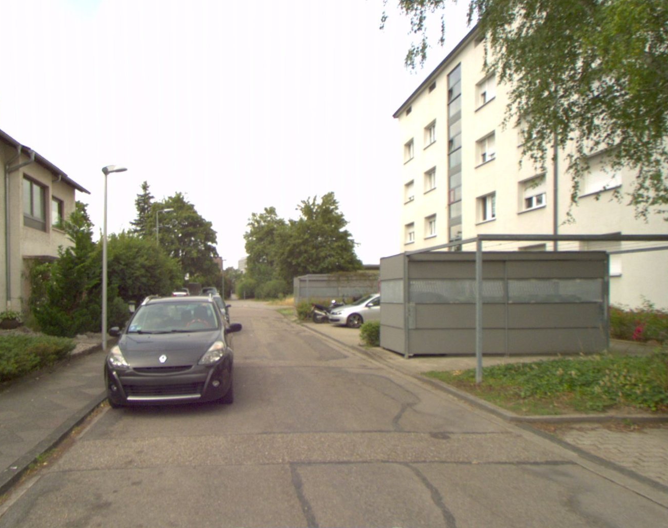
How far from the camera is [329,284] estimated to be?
26.3 meters

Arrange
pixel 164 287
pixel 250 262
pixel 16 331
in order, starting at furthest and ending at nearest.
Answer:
pixel 250 262 > pixel 164 287 > pixel 16 331

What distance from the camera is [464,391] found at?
298 inches

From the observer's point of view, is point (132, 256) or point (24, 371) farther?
point (132, 256)

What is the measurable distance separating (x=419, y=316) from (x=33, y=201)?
44.1ft

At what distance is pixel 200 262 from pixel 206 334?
3910 cm

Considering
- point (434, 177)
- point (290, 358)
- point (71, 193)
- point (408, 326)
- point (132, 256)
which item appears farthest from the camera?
point (434, 177)

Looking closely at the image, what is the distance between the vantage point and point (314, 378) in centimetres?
885

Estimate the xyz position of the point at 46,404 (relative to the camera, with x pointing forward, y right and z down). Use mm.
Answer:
(5875, -4123, 2011)

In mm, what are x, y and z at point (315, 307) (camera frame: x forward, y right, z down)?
(22165, -1063, 2081)

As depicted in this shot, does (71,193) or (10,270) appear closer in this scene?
(10,270)

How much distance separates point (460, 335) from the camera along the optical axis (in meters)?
10.7

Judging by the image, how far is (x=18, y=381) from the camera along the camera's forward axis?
233 inches

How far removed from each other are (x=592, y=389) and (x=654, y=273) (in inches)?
398

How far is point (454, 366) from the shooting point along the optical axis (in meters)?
10.6

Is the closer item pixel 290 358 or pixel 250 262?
pixel 290 358

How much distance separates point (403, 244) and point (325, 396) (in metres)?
27.4

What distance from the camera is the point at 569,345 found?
11.2m

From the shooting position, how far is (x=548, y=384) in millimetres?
7446

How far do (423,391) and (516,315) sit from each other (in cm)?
384

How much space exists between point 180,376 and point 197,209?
45.2 meters

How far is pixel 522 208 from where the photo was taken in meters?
21.5

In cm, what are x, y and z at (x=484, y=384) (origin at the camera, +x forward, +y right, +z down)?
(781, 227, 190)
